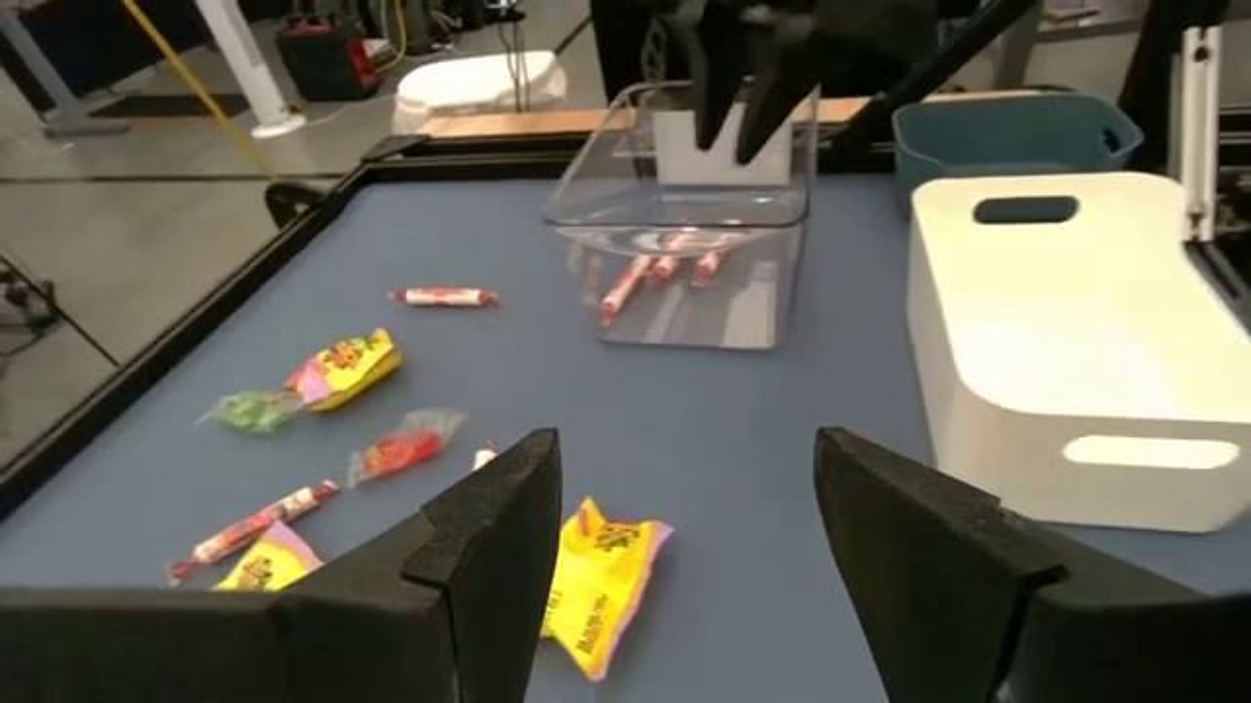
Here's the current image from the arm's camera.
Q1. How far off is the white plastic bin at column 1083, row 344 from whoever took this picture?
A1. 36.9 cm

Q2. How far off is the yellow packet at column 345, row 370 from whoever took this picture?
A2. 42.8 cm

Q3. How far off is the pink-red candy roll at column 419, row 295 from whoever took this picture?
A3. 50.2 cm

